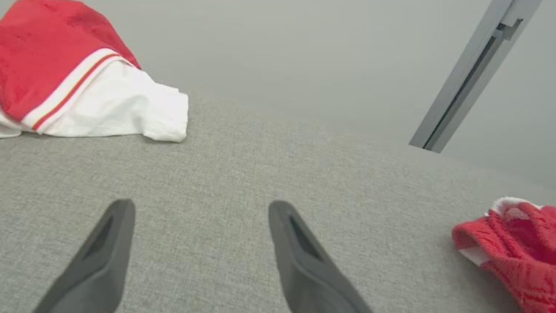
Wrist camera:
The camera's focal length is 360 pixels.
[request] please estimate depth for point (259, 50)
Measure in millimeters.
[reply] Its depth is about 688 mm.
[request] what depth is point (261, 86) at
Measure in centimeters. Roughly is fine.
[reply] About 72 cm from the camera.
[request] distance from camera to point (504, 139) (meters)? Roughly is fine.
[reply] Around 0.74 m.
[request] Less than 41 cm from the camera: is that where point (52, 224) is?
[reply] yes
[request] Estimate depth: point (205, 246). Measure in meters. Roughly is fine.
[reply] About 0.20 m.
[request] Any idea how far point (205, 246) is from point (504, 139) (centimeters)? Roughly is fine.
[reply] About 71 cm, straight-line.
